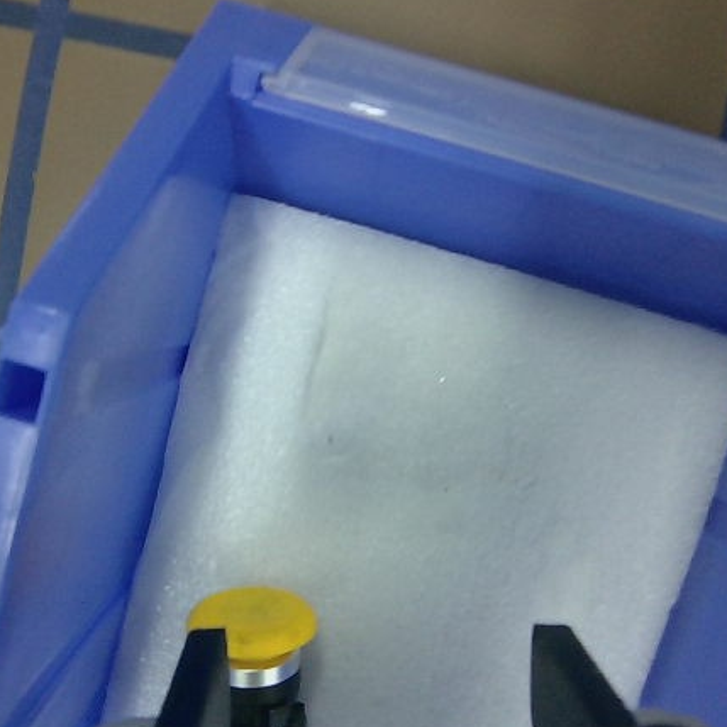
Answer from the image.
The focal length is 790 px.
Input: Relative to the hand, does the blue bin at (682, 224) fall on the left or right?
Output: Right, no doubt.
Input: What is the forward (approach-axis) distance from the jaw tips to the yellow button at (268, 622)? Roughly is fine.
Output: Approximately 7cm.
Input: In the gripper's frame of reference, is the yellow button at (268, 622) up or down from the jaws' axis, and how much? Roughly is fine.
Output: It's 2cm down in the gripper's frame.
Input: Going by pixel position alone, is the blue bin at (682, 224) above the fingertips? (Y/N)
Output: Y.
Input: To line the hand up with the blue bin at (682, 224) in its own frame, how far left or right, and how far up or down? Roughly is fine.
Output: The gripper should go 8cm right and 9cm up.
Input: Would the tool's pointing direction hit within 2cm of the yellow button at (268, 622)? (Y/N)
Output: N
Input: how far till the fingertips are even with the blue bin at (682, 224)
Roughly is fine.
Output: I'd say 6cm.
